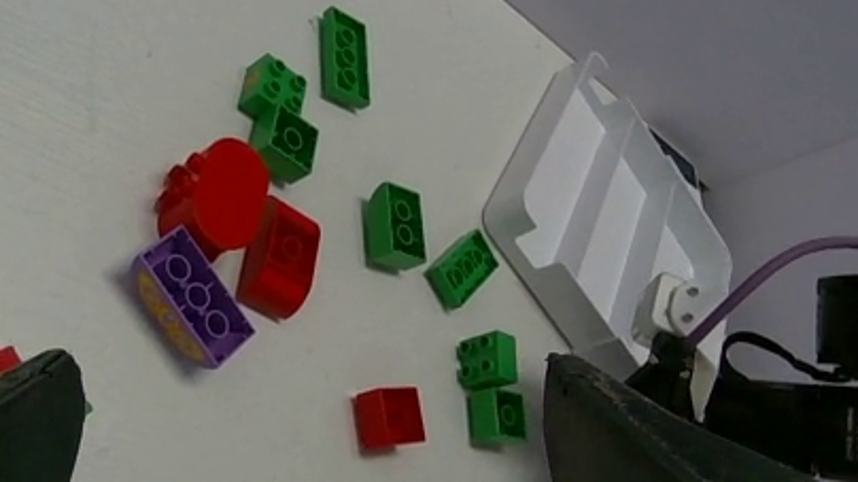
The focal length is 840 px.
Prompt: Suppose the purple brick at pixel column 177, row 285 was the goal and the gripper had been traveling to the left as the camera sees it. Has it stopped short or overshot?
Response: stopped short

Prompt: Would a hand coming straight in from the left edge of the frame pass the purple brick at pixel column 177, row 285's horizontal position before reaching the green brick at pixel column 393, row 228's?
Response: yes

